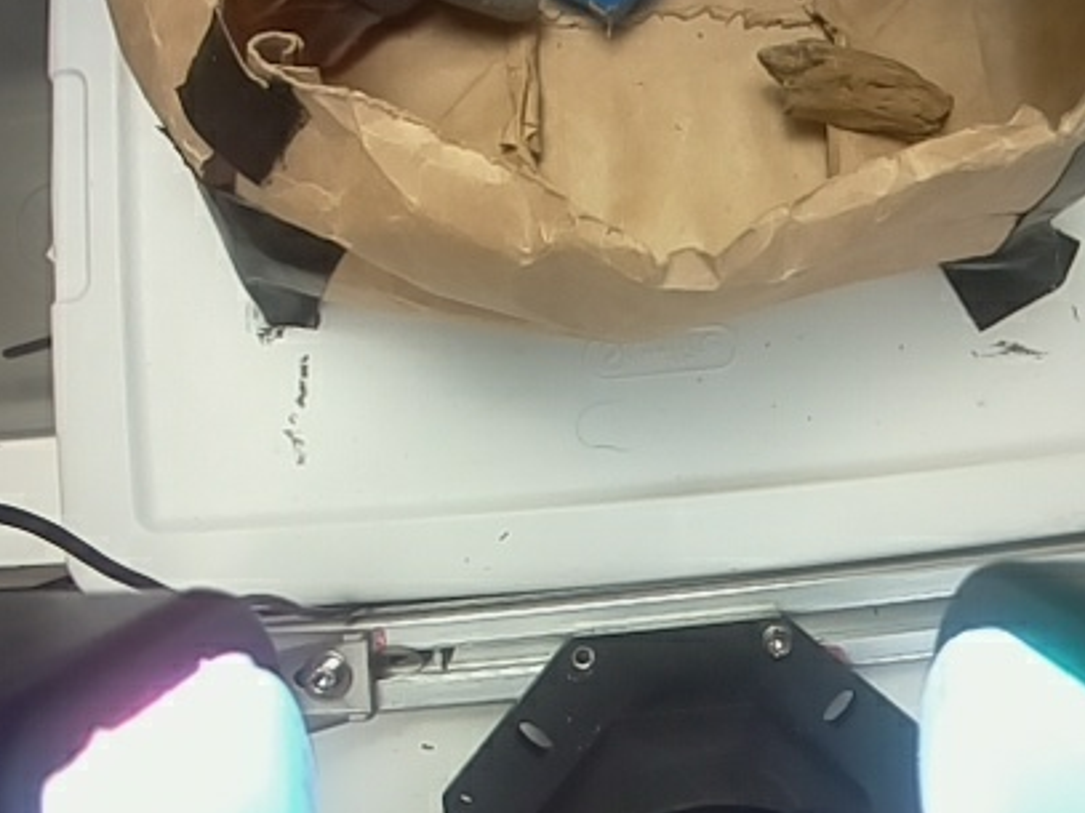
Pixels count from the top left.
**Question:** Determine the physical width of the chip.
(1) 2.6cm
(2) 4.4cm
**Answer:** 1

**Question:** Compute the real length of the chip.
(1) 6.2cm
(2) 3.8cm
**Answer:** 1

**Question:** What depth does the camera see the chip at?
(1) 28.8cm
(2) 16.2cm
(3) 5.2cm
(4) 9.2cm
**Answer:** 1

